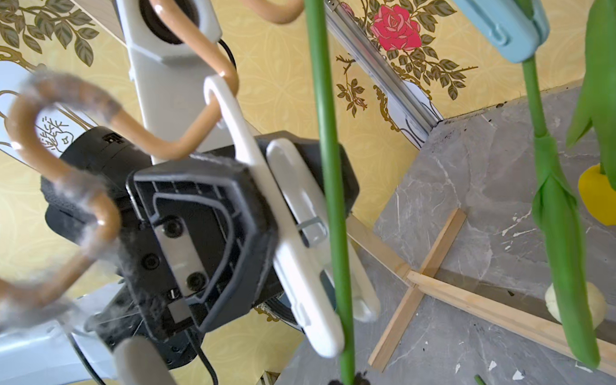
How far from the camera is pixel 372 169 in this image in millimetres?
777

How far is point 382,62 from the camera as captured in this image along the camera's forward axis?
0.753m

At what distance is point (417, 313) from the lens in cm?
43.3

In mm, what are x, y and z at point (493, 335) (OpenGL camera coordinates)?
(216, -155, -320)

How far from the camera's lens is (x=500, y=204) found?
43.4 cm

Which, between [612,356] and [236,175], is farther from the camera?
[612,356]

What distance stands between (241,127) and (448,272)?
1.414 ft

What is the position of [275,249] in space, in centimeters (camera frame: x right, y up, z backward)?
(-0.9, -1.6, -9.1)

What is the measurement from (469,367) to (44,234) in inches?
27.98

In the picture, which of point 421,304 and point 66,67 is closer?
point 421,304

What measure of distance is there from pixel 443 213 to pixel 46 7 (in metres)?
0.761

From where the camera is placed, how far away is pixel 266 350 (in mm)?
703

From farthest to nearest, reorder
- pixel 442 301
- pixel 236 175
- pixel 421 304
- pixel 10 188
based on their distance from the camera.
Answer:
pixel 10 188, pixel 421 304, pixel 442 301, pixel 236 175

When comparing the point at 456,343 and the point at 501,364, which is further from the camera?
the point at 456,343

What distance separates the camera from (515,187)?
429mm

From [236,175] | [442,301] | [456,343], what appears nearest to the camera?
[236,175]

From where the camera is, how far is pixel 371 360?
1.371 feet

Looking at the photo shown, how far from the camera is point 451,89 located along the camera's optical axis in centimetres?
68.1

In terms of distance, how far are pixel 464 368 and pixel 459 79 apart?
1.797ft

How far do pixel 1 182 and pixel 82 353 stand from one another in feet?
1.469

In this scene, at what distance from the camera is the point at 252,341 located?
69.6cm

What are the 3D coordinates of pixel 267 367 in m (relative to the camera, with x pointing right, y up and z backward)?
(-0.092, -0.387, -0.704)

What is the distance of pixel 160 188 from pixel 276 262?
55mm
